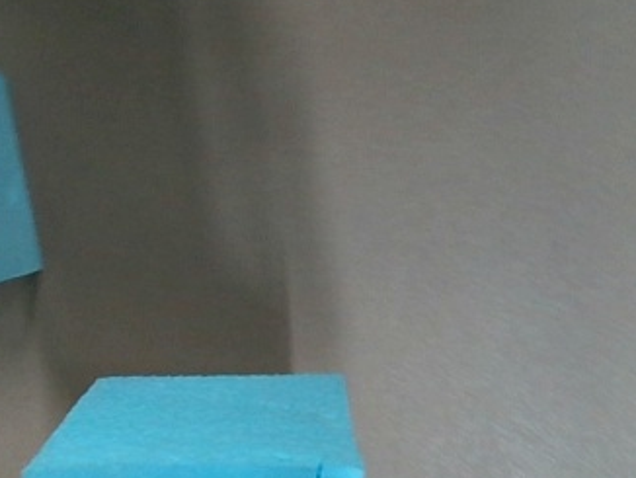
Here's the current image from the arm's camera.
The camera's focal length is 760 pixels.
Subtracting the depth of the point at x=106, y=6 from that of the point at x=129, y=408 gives -8 cm.
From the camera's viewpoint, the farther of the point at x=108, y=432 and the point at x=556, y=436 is the point at x=556, y=436.
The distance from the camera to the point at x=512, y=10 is 22 cm.
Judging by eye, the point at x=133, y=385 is 15 cm from the camera.
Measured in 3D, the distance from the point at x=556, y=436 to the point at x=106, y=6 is 18 cm.
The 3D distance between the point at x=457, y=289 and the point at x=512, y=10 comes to 8 cm.
